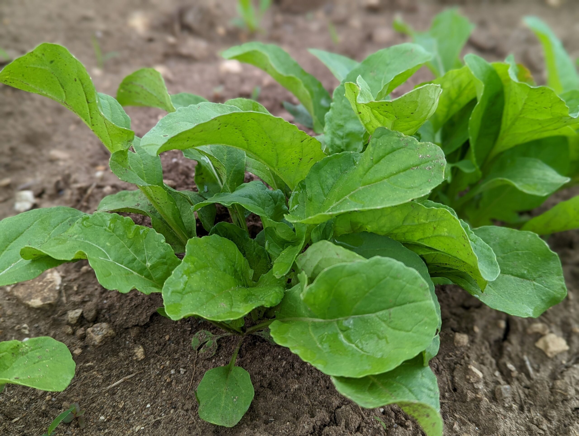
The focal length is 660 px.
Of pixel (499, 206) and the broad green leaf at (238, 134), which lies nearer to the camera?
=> The broad green leaf at (238, 134)
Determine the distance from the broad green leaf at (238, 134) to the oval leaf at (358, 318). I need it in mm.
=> About 83 millimeters
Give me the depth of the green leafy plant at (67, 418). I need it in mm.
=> About 265 millimeters
